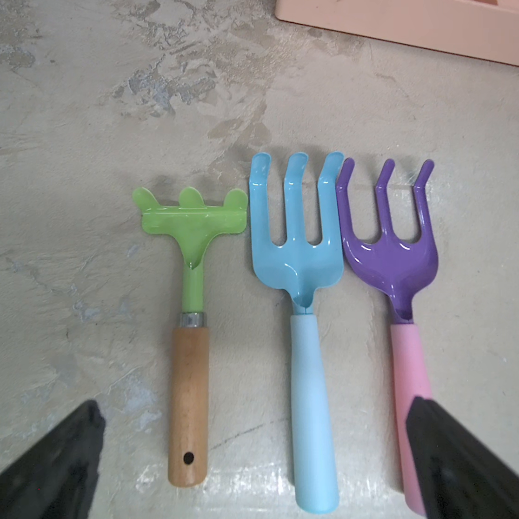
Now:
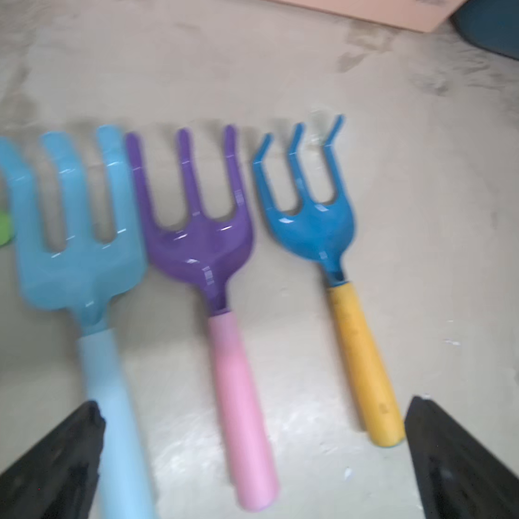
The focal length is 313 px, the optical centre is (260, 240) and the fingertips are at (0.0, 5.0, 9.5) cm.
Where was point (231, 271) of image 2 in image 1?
[414, 287]
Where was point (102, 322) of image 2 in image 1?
[310, 307]
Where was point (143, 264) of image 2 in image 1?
[343, 267]
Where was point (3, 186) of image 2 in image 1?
[246, 189]
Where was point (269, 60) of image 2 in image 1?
[454, 106]
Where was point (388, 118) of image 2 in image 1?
out of view
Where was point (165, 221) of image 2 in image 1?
[359, 235]
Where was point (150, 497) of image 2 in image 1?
[333, 467]
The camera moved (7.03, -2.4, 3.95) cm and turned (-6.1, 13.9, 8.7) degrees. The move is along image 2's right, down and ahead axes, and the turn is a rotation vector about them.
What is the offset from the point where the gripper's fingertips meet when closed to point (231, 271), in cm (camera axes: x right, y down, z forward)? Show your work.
In image 1: (414, 287)
Lens distortion: small
Without the rotation = (414, 287) rotated by (6.1, -13.9, -8.7) degrees = (330, 235)
Shift in x = 330 - 231 = 99 px
Pixels from centre = 330 - 260 = 70 px
Depth = (focal length * move right - pixels from centre * move ahead) / shift = (313 * 7.03 - 70 * 3.95) / 99 = (2200.39 - 276.5) / 99 = 1923.89 / 99 = 19.4 cm
Right of the camera = (x - centre x) * depth / focal length = (231 - 260) * 19.4 / 313 = -1.8 cm
Down from the camera = (y - centre y) * depth / focal length = (271 - 240) * 19.4 / 313 = 1.9 cm
From the fingertips = (right, down, depth) - fingertips = (-1.8, 1.9, 19.4) - (0.0, 5.0, 9.5) = (-1.8, -3.1, 9.9) cm
Is that point where the fingertips would close? no
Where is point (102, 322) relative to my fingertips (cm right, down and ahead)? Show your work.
In image 1: (310, 307)
Lens distortion: small
Without the rotation = (310, 307) rotated by (6.1, -13.9, -8.7) degrees = (240, 270)
Shift in x = 240 - 102 = 138 px
Pixels from centre = 240 - 260 = -20 px
Depth = (focal length * move right - pixels from centre * move ahead) / shift = (313 * 7.03 - (-20) * 3.95) / 138 = (2200.39 - (-79)) / 138 = 2279.39 / 138 = 16.5 cm
Right of the camera: about -8.3 cm
Down from the camera: about 4.1 cm
From the fingertips = (right, down, depth) - fingertips = (-8.3, 4.1, 16.5) - (0.0, 5.0, 9.5) = (-8.3, -0.9, 7.0) cm
Is that point where the fingertips would close? no
